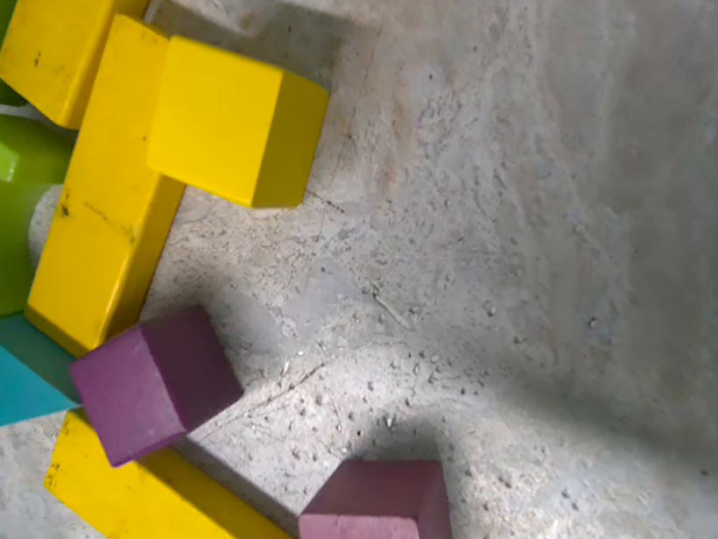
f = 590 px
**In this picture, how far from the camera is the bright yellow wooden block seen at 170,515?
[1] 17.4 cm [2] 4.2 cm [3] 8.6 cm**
1

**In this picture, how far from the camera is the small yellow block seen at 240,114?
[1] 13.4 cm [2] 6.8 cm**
1

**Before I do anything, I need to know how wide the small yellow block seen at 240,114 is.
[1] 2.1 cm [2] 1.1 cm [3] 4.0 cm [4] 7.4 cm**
3

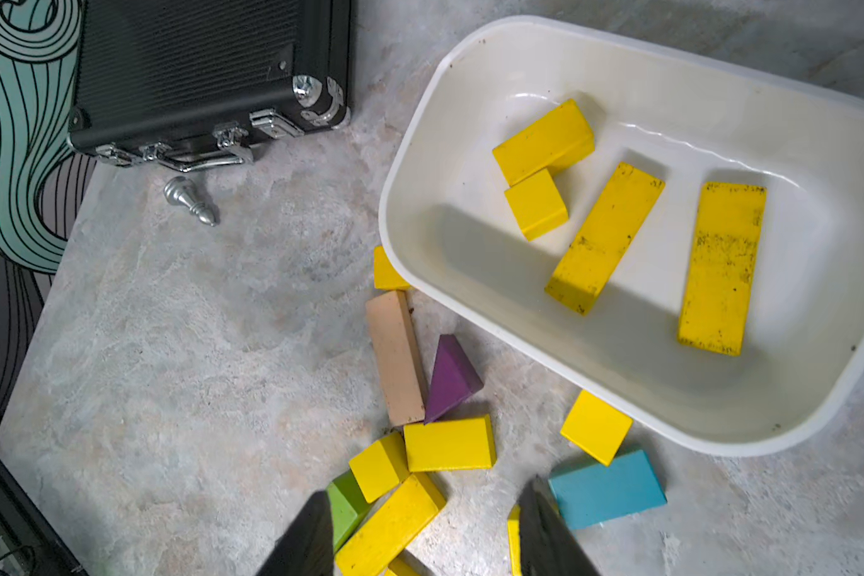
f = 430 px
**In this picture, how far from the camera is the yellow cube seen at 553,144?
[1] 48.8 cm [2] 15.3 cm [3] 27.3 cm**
3

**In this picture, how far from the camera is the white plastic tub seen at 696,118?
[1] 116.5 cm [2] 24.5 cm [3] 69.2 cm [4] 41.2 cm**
2

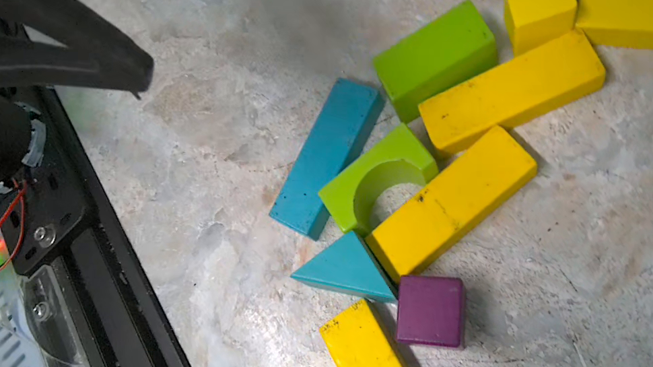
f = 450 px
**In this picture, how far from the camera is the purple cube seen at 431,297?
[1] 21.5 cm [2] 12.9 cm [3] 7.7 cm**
1

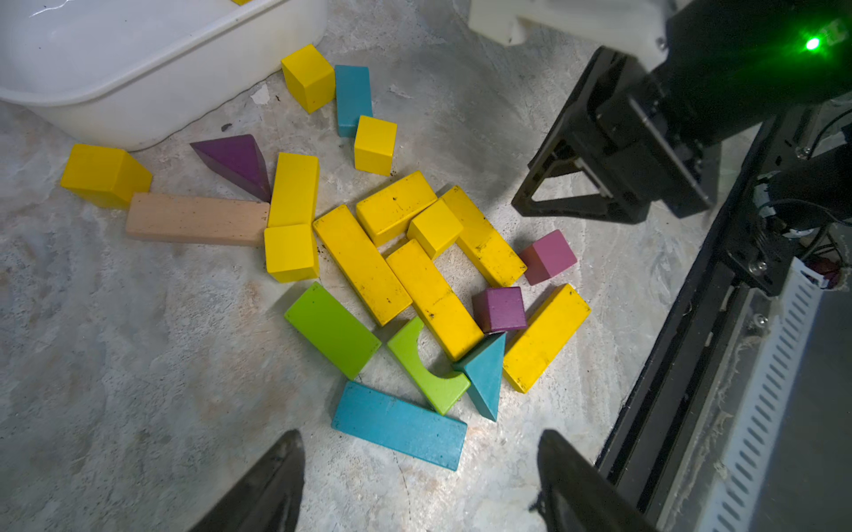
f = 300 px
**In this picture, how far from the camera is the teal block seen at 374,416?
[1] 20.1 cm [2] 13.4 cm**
1

